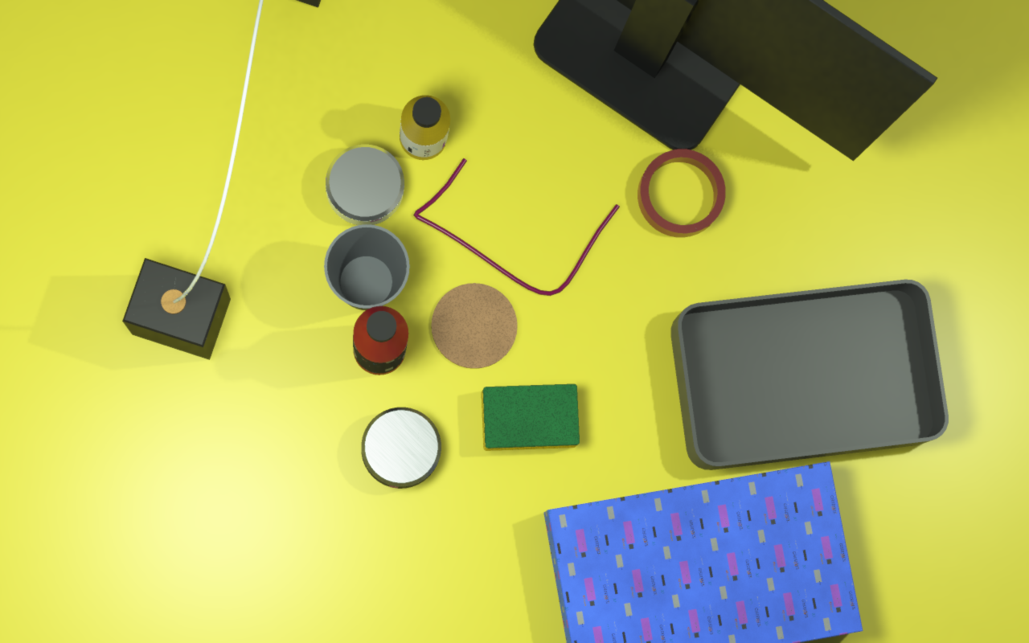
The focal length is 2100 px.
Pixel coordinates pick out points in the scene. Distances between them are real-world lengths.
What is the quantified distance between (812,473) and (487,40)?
596 millimetres

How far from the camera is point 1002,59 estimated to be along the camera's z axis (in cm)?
237.8

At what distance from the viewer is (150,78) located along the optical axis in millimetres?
2300

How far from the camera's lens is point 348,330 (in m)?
2.275

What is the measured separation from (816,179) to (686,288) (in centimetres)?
19.3

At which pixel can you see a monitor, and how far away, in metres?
(726, 55), 2.213 metres

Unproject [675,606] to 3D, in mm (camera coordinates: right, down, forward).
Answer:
(169, 299, 2206)

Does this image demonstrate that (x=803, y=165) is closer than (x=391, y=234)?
No

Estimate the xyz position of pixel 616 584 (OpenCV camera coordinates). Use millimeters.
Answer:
(108, 276, 2205)

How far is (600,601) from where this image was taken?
220.1cm

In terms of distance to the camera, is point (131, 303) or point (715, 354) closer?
point (131, 303)

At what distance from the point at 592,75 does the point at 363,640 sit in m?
0.666

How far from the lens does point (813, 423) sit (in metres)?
2.295

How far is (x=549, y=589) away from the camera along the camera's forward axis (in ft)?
7.381

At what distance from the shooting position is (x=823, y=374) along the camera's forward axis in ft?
7.561

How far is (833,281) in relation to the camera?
2.324 meters

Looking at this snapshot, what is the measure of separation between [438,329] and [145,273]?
1.065ft
